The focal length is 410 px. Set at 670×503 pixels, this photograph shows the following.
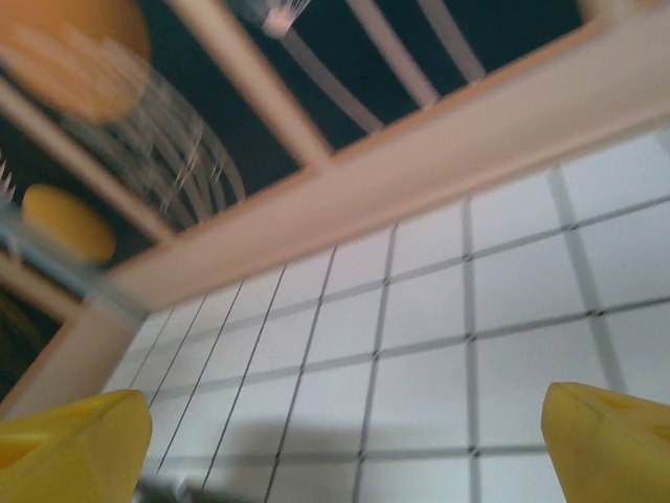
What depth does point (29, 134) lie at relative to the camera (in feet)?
2.10

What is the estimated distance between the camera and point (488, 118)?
468mm

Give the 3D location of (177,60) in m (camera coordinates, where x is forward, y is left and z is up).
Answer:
(0.505, 0.194, 0.241)

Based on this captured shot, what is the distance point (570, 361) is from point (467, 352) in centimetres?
8.2

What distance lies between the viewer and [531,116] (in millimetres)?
455

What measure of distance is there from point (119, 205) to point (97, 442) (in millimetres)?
725

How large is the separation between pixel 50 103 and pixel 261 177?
1.053 feet

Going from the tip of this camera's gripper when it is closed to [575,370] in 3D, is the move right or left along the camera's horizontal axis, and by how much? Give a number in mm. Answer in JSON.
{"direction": "right", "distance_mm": 174}

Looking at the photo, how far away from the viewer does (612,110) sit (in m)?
0.43

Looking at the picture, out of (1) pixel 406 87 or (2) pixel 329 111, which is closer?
(1) pixel 406 87

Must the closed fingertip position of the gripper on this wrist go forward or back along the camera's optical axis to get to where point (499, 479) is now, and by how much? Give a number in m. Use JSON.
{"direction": "forward", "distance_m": 0.188}

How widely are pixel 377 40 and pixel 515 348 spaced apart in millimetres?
339

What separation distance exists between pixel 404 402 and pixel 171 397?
0.39 m

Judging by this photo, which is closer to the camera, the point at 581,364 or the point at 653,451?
the point at 653,451

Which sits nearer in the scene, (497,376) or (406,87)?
(497,376)

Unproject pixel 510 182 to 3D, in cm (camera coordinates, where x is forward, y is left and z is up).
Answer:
(47.7, -20.4, 8.4)

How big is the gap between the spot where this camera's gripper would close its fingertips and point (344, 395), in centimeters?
33.6

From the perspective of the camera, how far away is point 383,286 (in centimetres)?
48.9

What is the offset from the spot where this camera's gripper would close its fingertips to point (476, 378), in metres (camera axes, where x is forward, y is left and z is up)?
(0.247, -0.115, -0.067)

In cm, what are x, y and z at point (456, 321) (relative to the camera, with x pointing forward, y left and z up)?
(39.2, -11.6, -6.2)

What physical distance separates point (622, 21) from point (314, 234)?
0.44 metres

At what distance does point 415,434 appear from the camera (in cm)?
34.0

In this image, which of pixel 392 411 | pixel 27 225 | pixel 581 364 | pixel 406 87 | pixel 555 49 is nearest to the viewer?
pixel 581 364

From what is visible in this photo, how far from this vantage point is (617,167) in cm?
40.0

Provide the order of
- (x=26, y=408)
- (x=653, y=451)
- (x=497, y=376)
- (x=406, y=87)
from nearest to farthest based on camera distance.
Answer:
(x=653, y=451), (x=497, y=376), (x=406, y=87), (x=26, y=408)

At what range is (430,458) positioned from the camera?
0.32 meters

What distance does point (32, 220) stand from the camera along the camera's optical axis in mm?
795
